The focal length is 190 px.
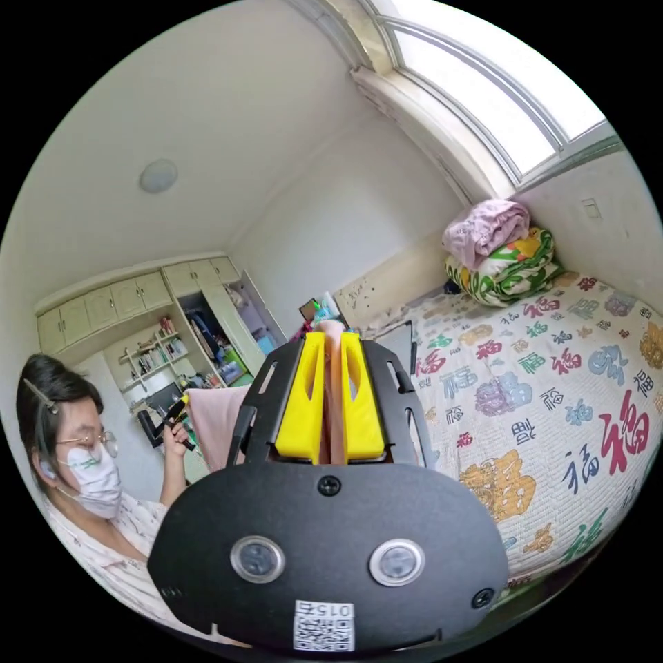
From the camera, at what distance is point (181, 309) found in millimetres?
2328

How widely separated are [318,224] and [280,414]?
2.910m

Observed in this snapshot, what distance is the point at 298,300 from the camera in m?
3.030

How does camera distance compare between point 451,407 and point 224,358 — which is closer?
point 451,407

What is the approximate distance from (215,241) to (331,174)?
7.123 ft

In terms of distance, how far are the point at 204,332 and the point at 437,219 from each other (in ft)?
11.305

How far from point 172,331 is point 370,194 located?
3.497 m

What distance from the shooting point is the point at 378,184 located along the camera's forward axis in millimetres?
1950

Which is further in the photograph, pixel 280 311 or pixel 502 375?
pixel 280 311

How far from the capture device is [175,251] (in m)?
2.290

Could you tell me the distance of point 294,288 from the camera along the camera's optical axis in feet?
9.806

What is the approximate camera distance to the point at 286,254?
112.17 inches

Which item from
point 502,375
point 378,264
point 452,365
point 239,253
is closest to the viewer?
point 502,375

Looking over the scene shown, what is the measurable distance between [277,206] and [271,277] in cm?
118.6

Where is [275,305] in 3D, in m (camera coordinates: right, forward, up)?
(-0.960, 3.256, 0.548)

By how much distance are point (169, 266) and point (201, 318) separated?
100.7cm

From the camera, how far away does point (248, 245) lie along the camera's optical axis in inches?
121.58

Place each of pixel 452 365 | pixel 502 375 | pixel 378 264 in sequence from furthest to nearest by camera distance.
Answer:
pixel 378 264 → pixel 452 365 → pixel 502 375

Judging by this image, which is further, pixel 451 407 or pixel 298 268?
pixel 298 268

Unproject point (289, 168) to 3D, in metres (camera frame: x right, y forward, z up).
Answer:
(-0.603, 2.115, 2.393)

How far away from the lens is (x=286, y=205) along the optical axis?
255.7 centimetres

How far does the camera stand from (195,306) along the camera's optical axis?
2723mm

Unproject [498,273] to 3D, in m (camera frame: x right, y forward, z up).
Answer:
(0.935, 0.807, 0.353)
